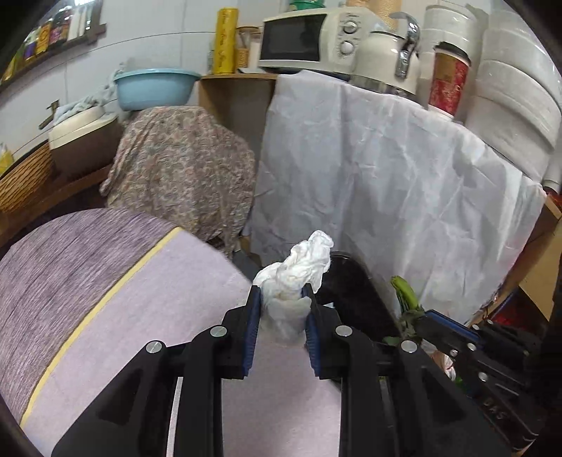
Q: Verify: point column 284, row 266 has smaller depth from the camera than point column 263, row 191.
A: Yes.
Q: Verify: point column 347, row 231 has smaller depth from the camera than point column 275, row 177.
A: Yes.
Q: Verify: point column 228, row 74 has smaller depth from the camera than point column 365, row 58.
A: No.
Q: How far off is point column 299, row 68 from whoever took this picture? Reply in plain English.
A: It's roughly 54 centimetres from the lens.
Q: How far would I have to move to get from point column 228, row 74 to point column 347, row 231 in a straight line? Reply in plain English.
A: Around 76 centimetres.
